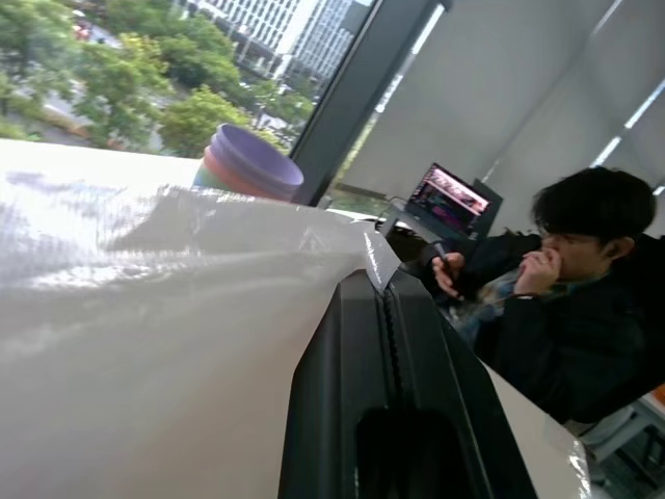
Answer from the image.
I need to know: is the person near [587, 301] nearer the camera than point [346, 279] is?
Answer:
no
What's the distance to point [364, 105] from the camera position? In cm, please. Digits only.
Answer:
126.2
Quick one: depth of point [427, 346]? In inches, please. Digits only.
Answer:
2.6
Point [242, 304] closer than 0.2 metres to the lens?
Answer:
yes
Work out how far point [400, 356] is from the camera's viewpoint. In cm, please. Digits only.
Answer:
6.6
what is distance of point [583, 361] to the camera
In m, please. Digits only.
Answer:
0.834
